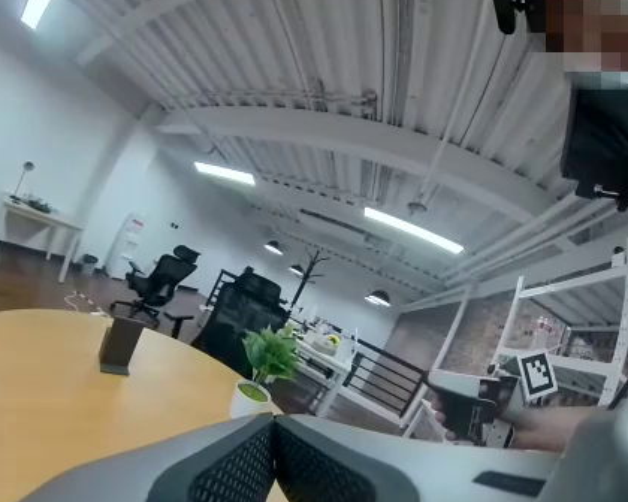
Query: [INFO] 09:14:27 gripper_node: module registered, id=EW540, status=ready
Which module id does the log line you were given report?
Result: EW540
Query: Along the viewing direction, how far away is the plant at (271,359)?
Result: About 0.5 m
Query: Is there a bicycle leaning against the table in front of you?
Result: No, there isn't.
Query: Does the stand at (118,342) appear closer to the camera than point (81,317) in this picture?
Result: Yes
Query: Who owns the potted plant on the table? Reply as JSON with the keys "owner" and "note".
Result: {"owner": null, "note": "The photo can't show who owns the plant."}
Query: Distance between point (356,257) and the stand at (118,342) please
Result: About 5.1 m
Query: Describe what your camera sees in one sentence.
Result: A tilted wide-angle view of a bright office-like room with a rounded wooden table holding a small potted plant and a dark upright object, with black office chairs, white shelving and a high white ceiling beyond.
